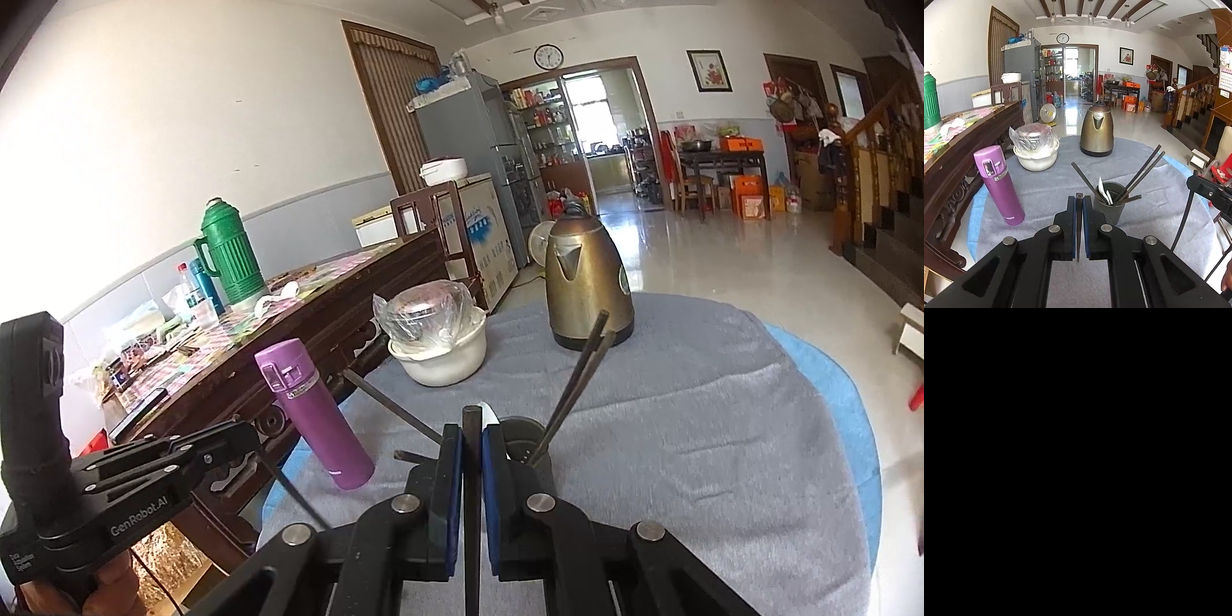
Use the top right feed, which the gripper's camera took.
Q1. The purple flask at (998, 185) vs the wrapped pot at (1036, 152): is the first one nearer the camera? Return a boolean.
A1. true

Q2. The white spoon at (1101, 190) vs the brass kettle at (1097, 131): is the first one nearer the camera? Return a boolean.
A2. true

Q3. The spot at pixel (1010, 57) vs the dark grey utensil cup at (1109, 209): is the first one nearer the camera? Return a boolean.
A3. false

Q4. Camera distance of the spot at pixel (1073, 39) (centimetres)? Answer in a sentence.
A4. Measured from the camera, the spot at pixel (1073, 39) is 339.4 centimetres away.

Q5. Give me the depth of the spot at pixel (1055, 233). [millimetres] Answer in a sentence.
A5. The spot at pixel (1055, 233) has a depth from the camera of 72 millimetres.

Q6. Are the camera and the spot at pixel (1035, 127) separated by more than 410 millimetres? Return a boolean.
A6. true

